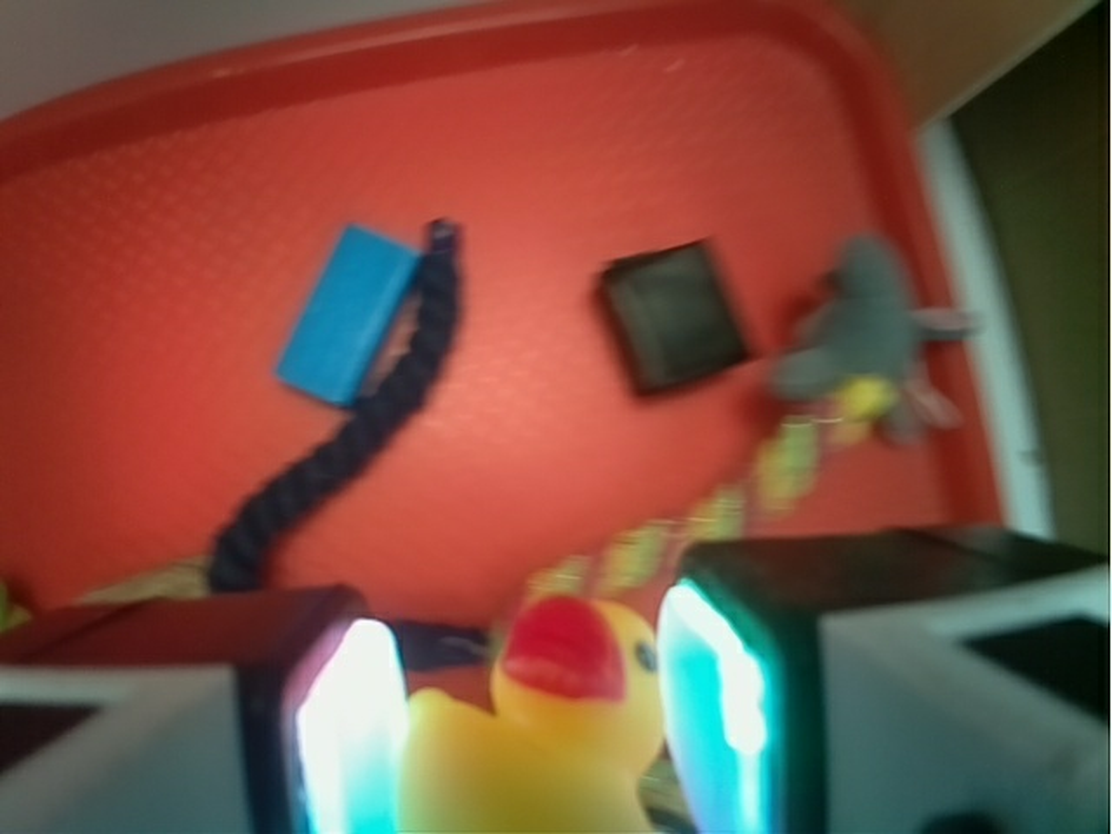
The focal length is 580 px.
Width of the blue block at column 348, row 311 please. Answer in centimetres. 3.3 centimetres.
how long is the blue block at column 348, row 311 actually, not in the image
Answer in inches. 2.7 inches.
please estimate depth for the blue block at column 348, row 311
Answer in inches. 8.5 inches.
